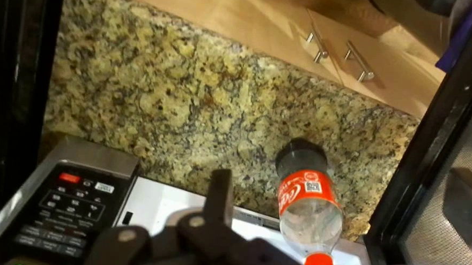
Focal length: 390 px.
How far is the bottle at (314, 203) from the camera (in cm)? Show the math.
True span ≈ 6.8 cm
Opposite edges: (278, 207), (337, 202)
Span in the image = √((337 - 278)² + (207 - 202)²) = 59 px
Depth = focal length × true span / span in the image = 390 × 6.8 / 59 = 44.9 cm
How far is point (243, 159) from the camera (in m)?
0.574
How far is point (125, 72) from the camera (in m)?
0.499
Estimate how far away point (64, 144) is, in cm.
50.4
